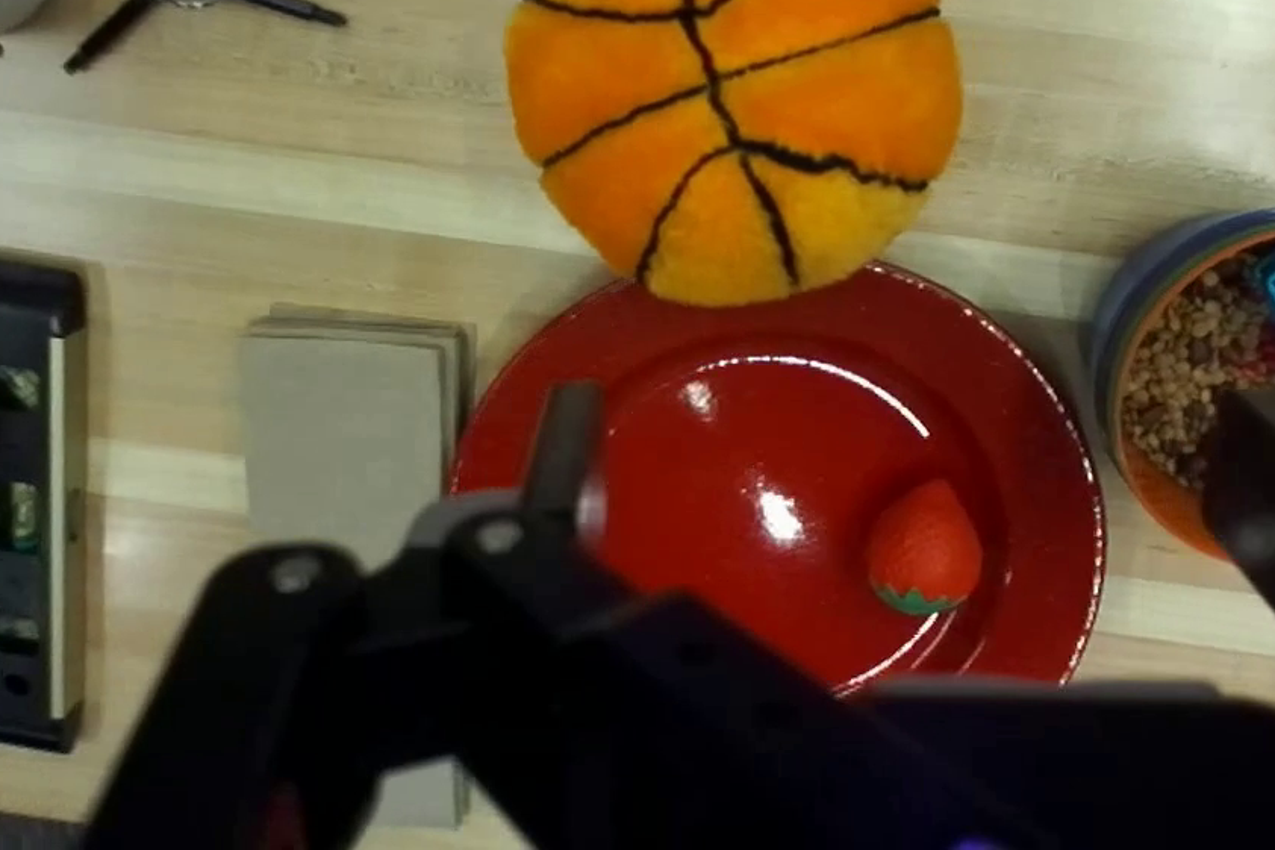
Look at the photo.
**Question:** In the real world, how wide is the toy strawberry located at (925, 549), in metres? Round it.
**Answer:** I'd say 0.05 metres.

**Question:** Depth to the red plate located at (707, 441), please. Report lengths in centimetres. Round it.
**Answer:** Around 43 centimetres.

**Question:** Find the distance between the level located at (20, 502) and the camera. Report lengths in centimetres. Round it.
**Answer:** I'd estimate 45 centimetres.

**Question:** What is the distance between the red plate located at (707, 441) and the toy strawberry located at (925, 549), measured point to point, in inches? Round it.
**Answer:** Roughly 4 inches in a straight line.

